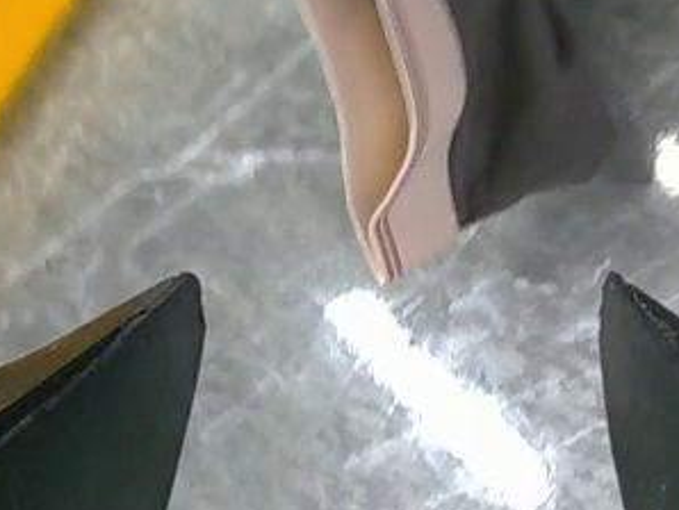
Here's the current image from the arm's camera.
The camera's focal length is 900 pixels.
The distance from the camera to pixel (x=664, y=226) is 337 millimetres.
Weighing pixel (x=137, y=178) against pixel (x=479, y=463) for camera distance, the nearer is pixel (x=479, y=463).
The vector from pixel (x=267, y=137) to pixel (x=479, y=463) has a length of 182 millimetres.
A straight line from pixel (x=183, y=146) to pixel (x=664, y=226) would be 242 millimetres long.
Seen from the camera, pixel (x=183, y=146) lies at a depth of 460 millimetres.
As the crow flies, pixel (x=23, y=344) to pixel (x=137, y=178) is 111 millimetres.
